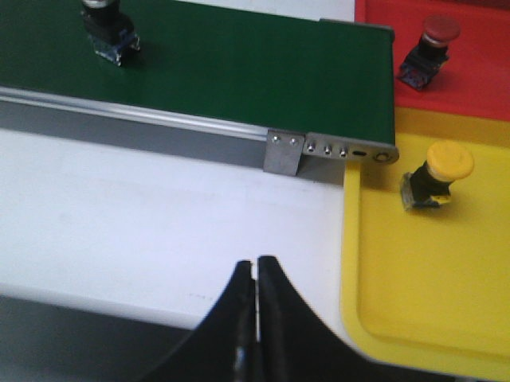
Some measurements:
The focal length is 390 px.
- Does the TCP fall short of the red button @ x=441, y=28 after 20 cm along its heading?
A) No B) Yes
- B
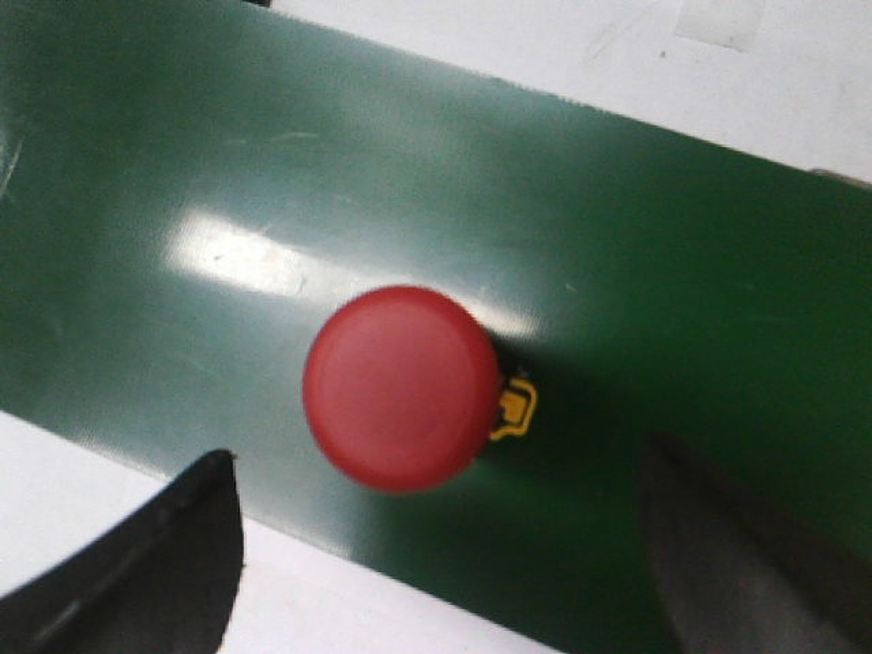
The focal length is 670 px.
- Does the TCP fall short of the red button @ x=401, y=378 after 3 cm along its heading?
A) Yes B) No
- B
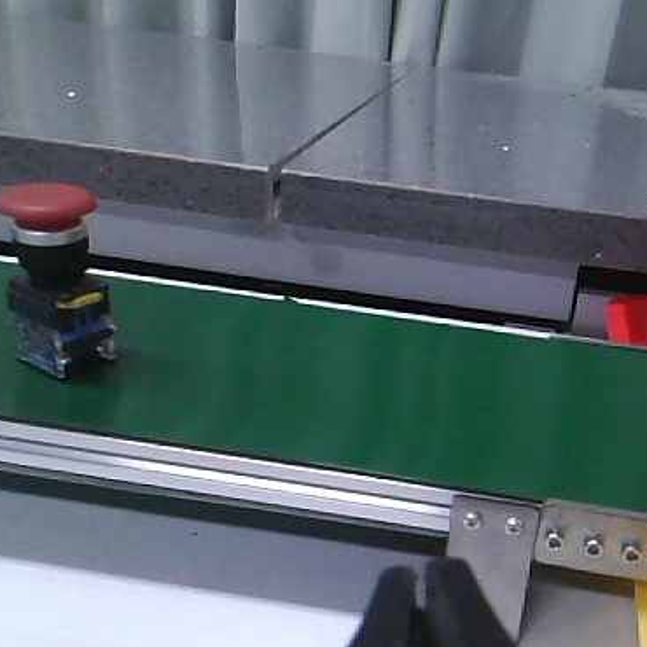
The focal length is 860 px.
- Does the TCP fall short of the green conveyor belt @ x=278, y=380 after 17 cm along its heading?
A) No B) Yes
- B
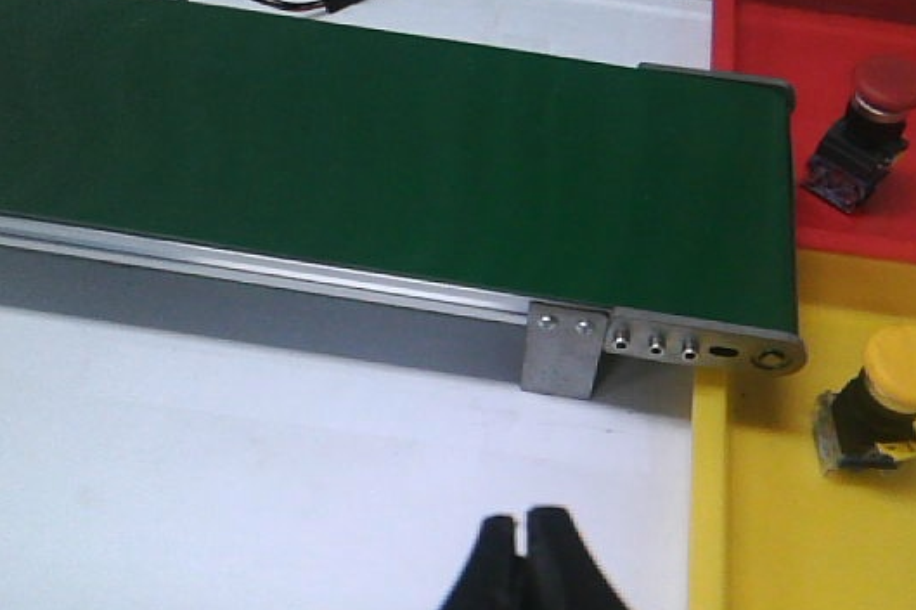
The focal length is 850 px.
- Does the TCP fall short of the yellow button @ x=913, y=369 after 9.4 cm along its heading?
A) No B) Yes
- B
